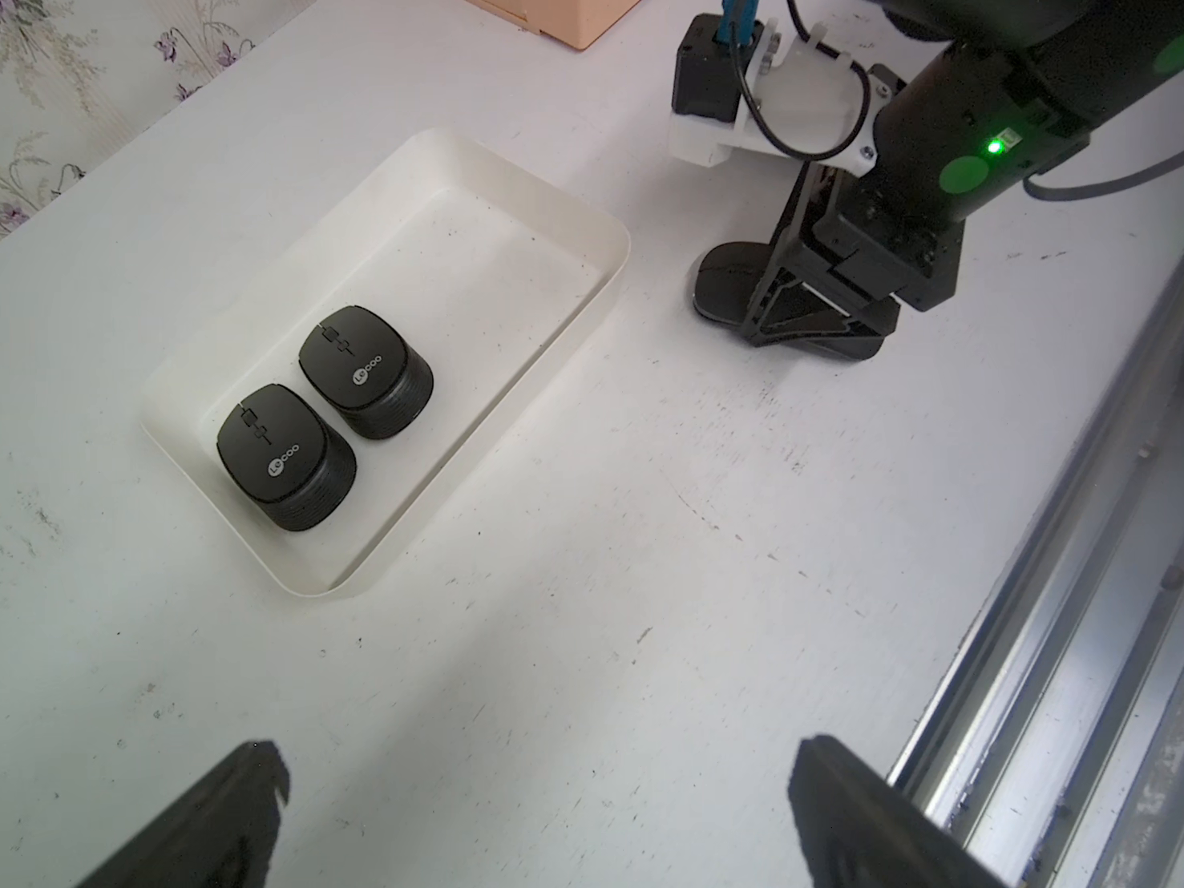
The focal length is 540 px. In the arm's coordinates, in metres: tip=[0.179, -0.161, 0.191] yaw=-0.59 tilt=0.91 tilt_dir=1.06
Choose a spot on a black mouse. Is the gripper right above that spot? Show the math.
Black mouse: at (364, 366)
Where the gripper would land: (581, 738)
Gap right in the picture: about -0.121 m
Gap up in the picture: about 0.188 m
Picture right, in the arm's axes = (cos(yaw), sin(yaw)) = (cos(-0.59), sin(-0.59)) = (0.831, -0.556)
Picture up, in the arm's axes = (-sin(yaw), cos(yaw)) = (0.556, 0.831)
Move = gap right * picture right + gap up * picture up = -0.121 * (0.831, -0.556) + 0.188 * (0.556, 0.831) = (0.004, 0.224) m
Target = tip + move = (0.179, -0.161) + (0.004, 0.224) = (0.183, 0.063) m
Distance to move = sqrt(0.004^2 + 0.224^2) = 0.224 m
Lined up (within 0.02 m)? 0.224 >= 0.02, so no
